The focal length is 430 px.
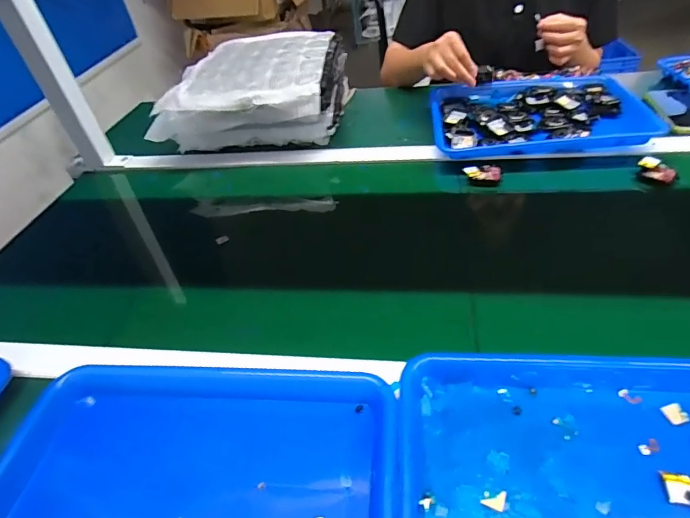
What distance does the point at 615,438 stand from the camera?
13.65 inches

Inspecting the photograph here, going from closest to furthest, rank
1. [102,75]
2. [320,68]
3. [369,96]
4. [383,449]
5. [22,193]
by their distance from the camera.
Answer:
[383,449]
[320,68]
[369,96]
[22,193]
[102,75]

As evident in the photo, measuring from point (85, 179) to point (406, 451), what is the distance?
75.9 cm

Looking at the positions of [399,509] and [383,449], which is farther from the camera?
[383,449]

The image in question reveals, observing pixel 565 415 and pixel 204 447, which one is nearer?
pixel 565 415

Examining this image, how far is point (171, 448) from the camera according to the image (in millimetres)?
468

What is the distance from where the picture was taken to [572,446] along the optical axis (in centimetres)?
34.4

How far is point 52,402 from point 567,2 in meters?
1.091

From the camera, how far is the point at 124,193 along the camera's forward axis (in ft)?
2.767

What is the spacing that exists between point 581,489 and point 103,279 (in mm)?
863

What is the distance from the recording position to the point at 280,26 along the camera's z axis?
1.770m

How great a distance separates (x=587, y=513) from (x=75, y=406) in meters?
0.441

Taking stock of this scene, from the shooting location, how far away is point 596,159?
674 mm

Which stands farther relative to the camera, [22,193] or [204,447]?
[22,193]

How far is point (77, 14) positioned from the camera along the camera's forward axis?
137.4cm

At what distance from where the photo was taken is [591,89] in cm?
76.9

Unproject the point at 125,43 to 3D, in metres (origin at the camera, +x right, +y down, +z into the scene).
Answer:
(-0.852, -0.837, 1.671)

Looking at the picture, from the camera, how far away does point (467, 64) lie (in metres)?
0.720

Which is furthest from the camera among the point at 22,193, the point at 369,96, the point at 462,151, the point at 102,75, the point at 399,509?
the point at 102,75

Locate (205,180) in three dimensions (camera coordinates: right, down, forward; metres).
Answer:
(-0.265, -0.149, 0.814)

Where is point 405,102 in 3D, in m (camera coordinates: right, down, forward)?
(0.126, -0.328, 0.902)

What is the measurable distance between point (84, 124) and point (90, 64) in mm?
900

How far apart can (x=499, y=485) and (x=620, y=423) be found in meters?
0.120
